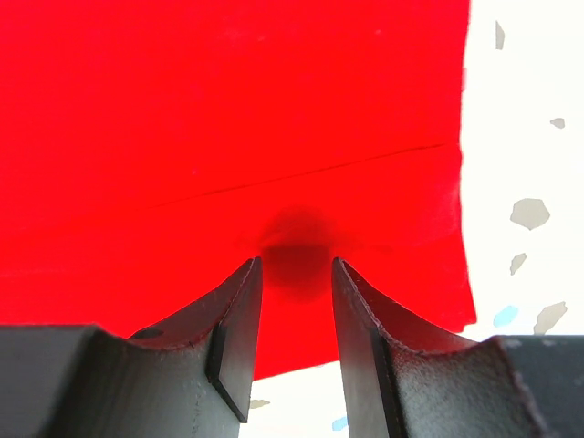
### Which side of the fingers is the red cloth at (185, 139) on, and how far over?
Left 1.7 inches

### Compute the depth of the red cloth in camera coordinates.
5.5 inches

